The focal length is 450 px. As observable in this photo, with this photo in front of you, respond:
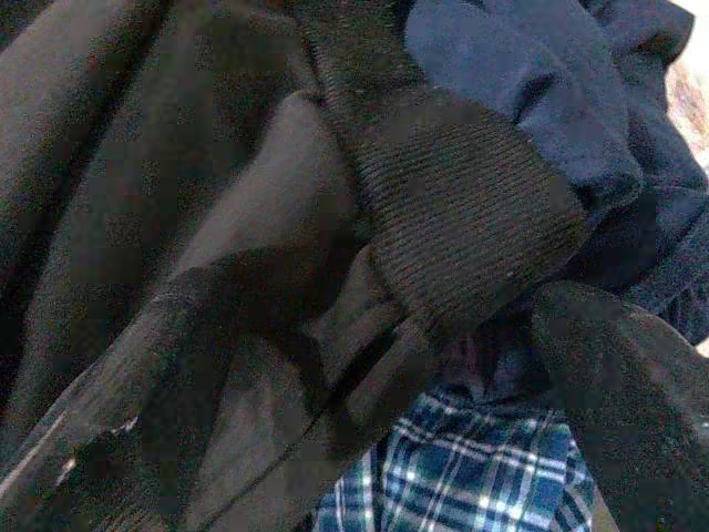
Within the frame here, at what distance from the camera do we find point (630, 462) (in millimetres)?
67

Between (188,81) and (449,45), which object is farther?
(449,45)

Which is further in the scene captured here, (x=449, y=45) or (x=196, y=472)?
(x=449, y=45)

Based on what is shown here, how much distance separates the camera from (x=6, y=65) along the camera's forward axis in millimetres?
112

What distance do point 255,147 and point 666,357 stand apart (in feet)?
0.336

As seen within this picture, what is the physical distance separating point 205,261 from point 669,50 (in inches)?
8.18

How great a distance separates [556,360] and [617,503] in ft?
0.093

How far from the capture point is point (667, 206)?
0.475ft

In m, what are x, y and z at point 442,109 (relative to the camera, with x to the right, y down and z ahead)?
(0.025, -0.045, 0.128)

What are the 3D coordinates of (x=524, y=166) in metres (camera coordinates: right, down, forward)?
(0.044, -0.026, 0.115)

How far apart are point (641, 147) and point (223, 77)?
0.466 feet

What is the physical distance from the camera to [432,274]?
10.8 cm

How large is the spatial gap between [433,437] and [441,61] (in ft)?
0.421

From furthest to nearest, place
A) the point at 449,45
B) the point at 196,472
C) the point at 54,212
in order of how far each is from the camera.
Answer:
the point at 449,45, the point at 54,212, the point at 196,472

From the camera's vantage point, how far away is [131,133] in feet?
0.364

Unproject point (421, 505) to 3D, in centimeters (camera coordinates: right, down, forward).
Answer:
(2.1, 7.7, 14.0)

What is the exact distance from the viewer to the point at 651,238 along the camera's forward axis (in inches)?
5.56

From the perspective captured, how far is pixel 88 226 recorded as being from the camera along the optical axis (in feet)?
0.347

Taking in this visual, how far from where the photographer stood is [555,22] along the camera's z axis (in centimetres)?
14.1

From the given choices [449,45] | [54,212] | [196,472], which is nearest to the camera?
[196,472]

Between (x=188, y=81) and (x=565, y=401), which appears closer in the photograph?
(x=565, y=401)

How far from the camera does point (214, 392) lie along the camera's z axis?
8.4 cm

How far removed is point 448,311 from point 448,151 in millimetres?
44
